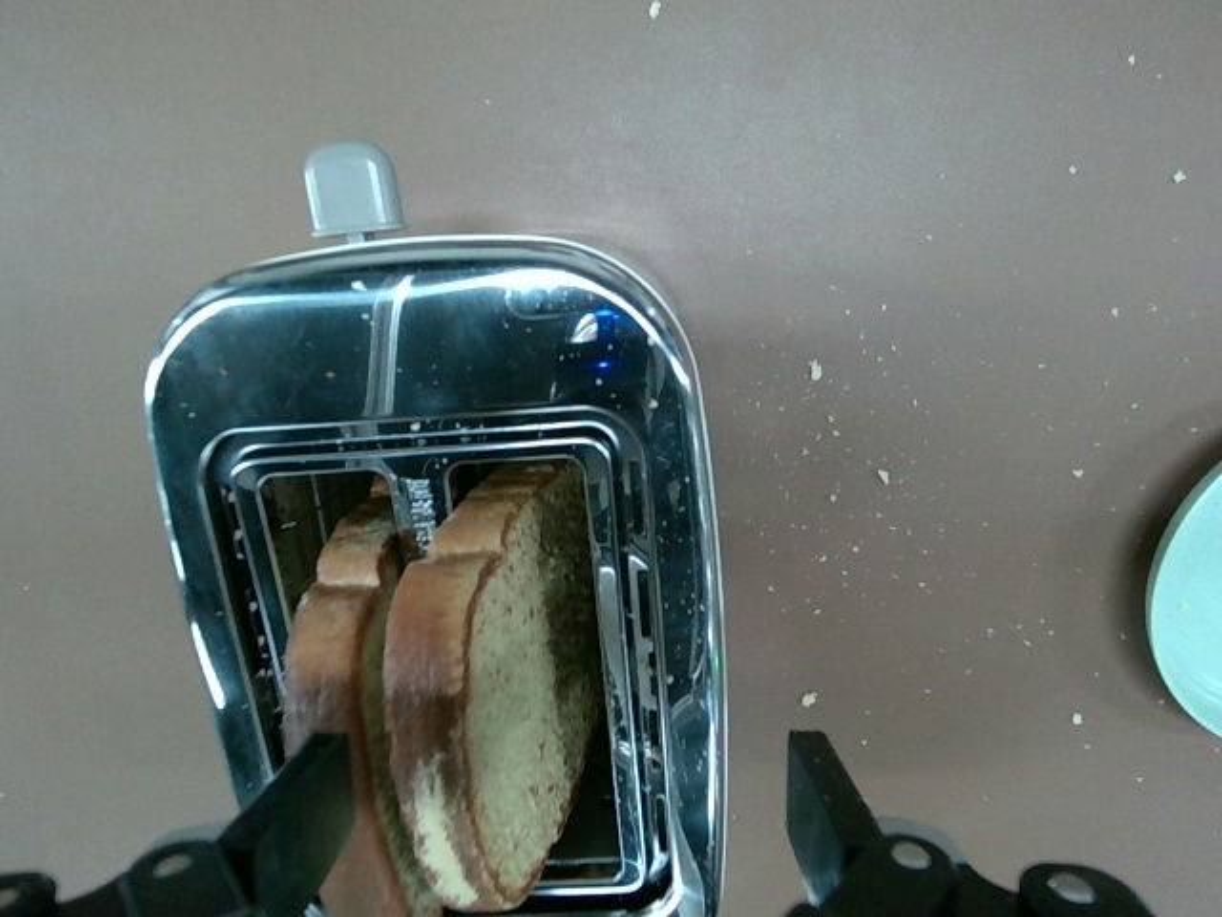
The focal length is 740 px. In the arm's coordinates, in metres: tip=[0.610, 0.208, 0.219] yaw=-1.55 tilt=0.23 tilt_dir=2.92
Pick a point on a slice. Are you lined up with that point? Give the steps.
Slice: pixel (489, 669)
Going straight down, the gripper lands at: (588, 640)
Gap right in the image ~ -0.020 m
Gap up in the image ~ 0.011 m, after correcting for the viewing angle (in raw pixels, the point is below the landing spot)
Image right, in the arm's axes = (cos(yaw), sin(yaw)) = (cos(-1.55), sin(-1.55)) = (0.021, -1.000)
Image up, in the arm's axes = (-sin(yaw), cos(yaw)) = (1.000, 0.021)
Move = gap right * image right + gap up * image up = -0.020 * (0.021, -1.000) + 0.011 * (1.000, 0.021) = (0.011, 0.020) m
Goal = tip + move = (0.610, 0.208) + (0.011, 0.020) = (0.621, 0.228) m
Length of the move = sqrt(0.011**2 + 0.020**2) = 0.023 m
Lined up (within 0.02 m)? 0.023 >= 0.02, so no
